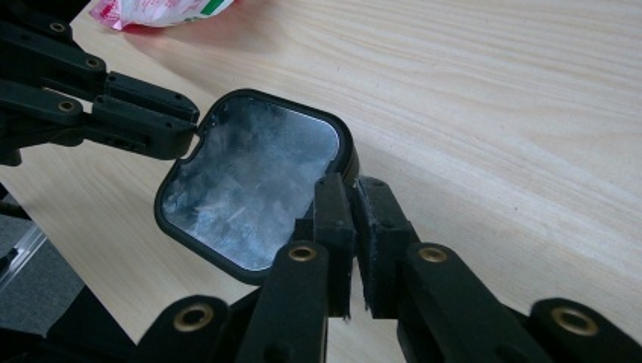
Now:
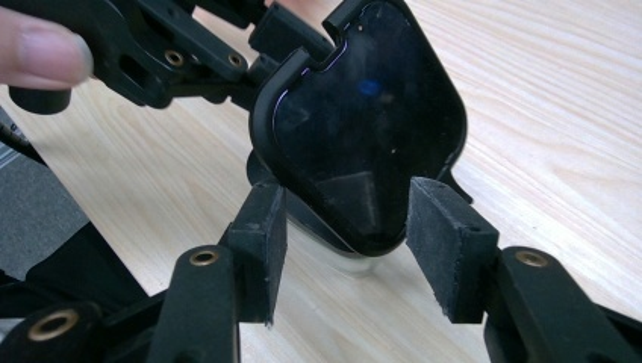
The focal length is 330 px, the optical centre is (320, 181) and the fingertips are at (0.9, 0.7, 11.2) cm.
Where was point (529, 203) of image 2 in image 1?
[506, 182]
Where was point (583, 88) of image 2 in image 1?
[554, 37]
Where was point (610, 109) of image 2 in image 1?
[590, 54]
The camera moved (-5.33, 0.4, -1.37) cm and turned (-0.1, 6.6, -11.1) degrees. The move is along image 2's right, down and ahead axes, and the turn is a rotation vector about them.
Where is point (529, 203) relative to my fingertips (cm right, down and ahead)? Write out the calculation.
In image 1: (506, 182)
Lens distortion: small
Without the rotation = (506, 182) rotated by (0.1, -6.6, 11.1) degrees = (456, 212)
Parallax in x = 456 - 529 = -73 px
Pixels from centre = 456 - 320 = 136 px
Depth = (focal length · move right - pixels from centre · move ahead) / parallax = (330 · (-5.33) - 136 · (-1.37)) / (-73) = (-1758.9 - (-186.32)) / (-73) = -1572.58 / (-73) = 21.5 cm
Right of the camera = (x - centre x) · depth / focal length = (529 - 320) · 21.5 / 330 = 13.6 cm
Down from the camera = (y - centre y) · depth / focal length = (203 - 181) · 21.5 / 330 = 1.4 cm
From the fingertips = (right, down, depth) - fingertips = (13.6, 1.4, 21.5) - (0.9, 0.7, 11.2) = (12.7, 0.7, 10.3) cm
Between the fingers? no
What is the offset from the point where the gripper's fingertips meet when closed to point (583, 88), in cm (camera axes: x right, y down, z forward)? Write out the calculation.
In image 1: (554, 37)
Lens distortion: small
Without the rotation = (554, 37) rotated by (0.1, -6.6, 11.1) degrees = (522, 88)
Parallax in x = 522 - 583 = -61 px
Pixels from centre = 522 - 320 = 202 px
Depth = (focal length · move right - pixels from centre · move ahead) / parallax = (330 · (-5.33) - 202 · (-1.37)) / (-61) = (-1758.9 - (-276.74)) / (-61) = -1482.16 / (-61) = 24.3 cm
Right of the camera ≈ 19.6 cm
Down from the camera ≈ -6.9 cm
From the fingertips = (right, down, depth) - fingertips = (19.6, -6.9, 24.3) - (0.9, 0.7, 11.2) = (18.7, -7.6, 13.1) cm
Between the fingers? no
